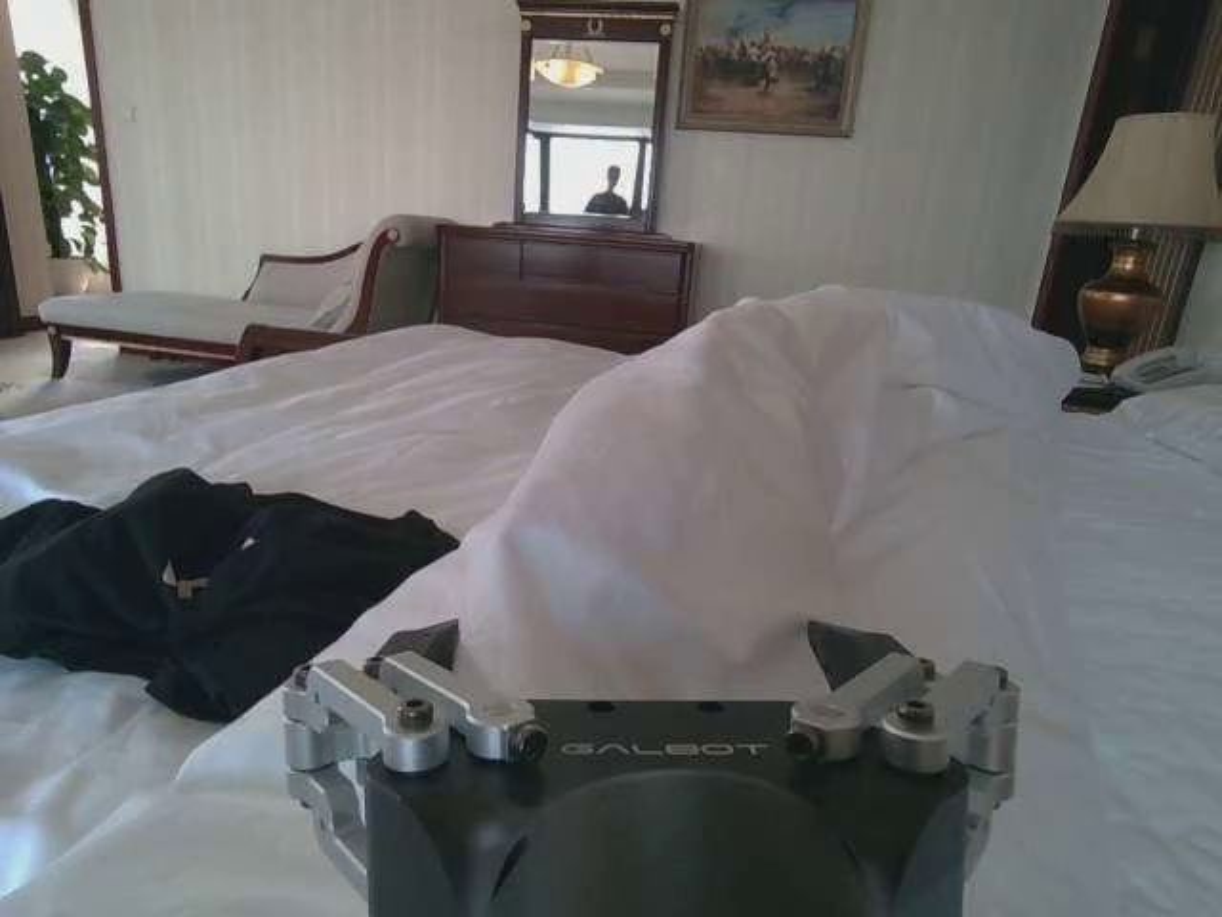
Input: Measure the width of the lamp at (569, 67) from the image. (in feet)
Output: 0.7 ft.
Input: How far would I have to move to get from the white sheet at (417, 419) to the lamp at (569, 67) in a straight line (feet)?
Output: 9.7 ft.
